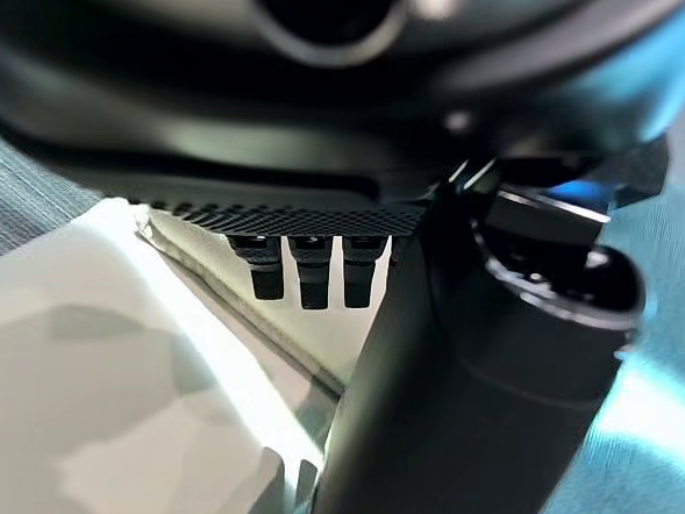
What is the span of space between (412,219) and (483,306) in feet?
0.100

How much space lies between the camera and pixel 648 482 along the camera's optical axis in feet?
0.477

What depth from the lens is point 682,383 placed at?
16.0 centimetres

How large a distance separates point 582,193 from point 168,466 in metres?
0.197

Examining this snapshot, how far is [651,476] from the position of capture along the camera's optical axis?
5.75 inches

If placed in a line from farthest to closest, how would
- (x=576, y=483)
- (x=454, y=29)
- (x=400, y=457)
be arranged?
(x=576, y=483) → (x=400, y=457) → (x=454, y=29)

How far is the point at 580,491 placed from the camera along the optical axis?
0.463 feet

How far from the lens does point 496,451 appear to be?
0.211 ft

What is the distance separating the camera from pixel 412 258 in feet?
0.246

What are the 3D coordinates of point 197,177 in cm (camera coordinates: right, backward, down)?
(-2.5, -6.2, -1.4)

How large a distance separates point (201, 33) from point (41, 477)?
17.8 centimetres

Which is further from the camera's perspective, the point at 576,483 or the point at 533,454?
the point at 576,483

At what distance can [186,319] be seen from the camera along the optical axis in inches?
7.87

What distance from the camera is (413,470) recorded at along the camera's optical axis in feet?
0.232

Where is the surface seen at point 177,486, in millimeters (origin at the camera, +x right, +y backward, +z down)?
(-79, -165, 110)

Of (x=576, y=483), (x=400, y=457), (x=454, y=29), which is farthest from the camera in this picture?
(x=576, y=483)

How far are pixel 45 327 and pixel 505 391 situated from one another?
187mm

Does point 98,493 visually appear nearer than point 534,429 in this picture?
No

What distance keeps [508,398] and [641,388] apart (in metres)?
0.149

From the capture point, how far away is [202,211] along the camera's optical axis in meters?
0.077

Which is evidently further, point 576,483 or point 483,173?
point 576,483

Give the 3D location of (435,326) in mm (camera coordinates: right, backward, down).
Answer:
(17, -64, 13)

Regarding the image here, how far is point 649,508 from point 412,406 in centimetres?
16.1
